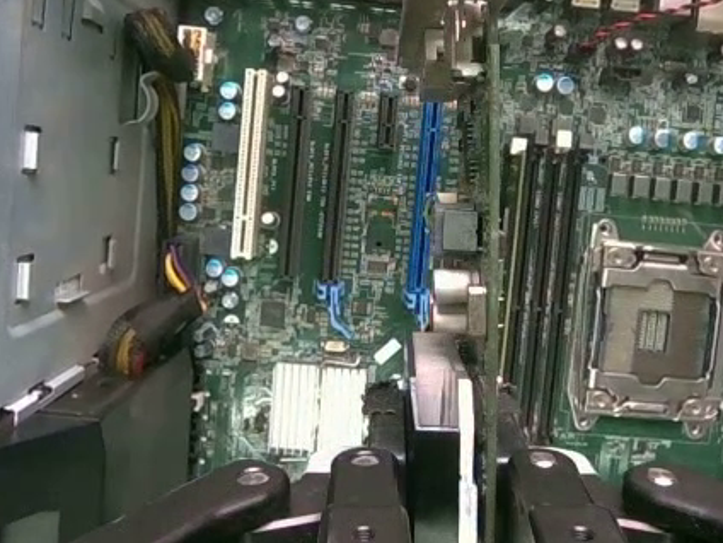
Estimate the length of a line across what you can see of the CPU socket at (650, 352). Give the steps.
Physical size ~ 8.3 cm
Endpoints: (644, 417), (660, 246)
Size in pixels = sqrt((660 - 644)**2 + (417 - 246)**2) = 172 px
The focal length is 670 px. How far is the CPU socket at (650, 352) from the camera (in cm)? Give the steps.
Distance = focal length * physical size / size in pixels = 670 * 8.3 / 172 = 32.3 cm
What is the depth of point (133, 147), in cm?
27.5
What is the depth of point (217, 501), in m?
0.094
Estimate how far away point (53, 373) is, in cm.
22.1
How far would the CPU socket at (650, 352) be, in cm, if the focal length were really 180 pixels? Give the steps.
Distance = focal length * physical size / size in pixels = 180 * 8.3 / 172 = 8.7 cm
